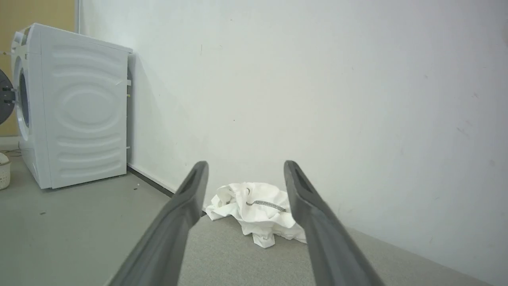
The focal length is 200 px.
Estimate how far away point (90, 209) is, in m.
1.03
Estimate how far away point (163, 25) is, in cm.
109.4
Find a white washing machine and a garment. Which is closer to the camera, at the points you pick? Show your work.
White washing machine: pixel (76, 107), depth ≈ 106.9 cm
Garment: pixel (258, 209), depth ≈ 43.0 cm
Depths: 43.0 < 106.9
Answer: garment
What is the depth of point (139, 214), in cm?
105.4
